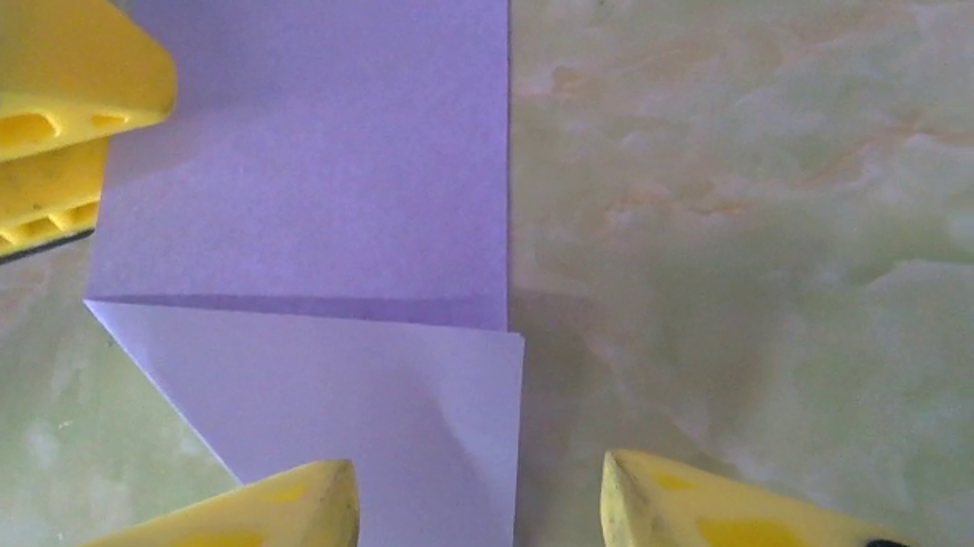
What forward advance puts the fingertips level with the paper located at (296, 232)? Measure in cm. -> ~7.3 cm
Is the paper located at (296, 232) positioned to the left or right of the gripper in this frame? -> left
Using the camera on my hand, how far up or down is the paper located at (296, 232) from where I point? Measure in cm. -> 0.9 cm up
